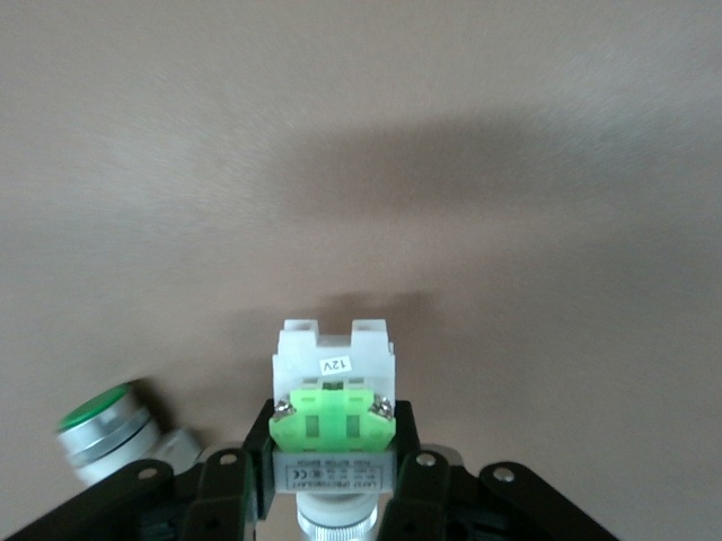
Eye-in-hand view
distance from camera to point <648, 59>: 0.151 m
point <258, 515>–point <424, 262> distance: 0.101 m
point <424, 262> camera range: 0.168 m
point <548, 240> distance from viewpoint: 0.166 m
